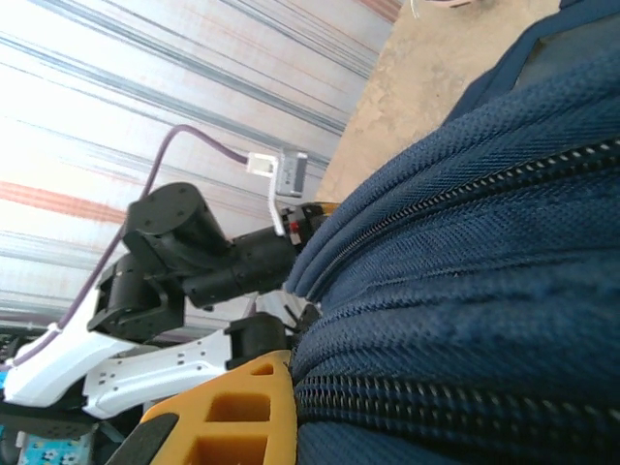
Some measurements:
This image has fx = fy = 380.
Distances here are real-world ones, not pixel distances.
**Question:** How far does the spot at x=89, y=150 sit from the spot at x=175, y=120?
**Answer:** Measured in 3D, the distance from the spot at x=175, y=120 to the spot at x=89, y=150 is 14.7 cm.

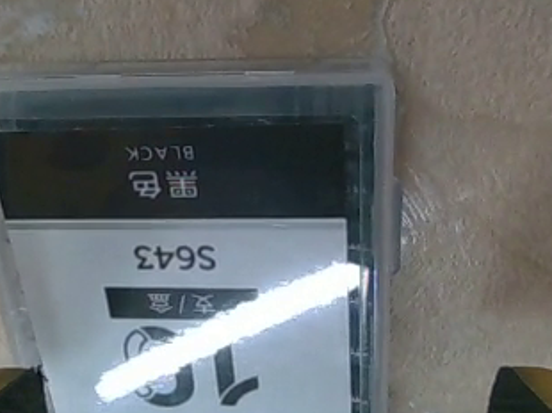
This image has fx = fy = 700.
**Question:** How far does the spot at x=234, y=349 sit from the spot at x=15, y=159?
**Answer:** Measured in 3D, the distance from the spot at x=15, y=159 to the spot at x=234, y=349 is 3.9 cm.

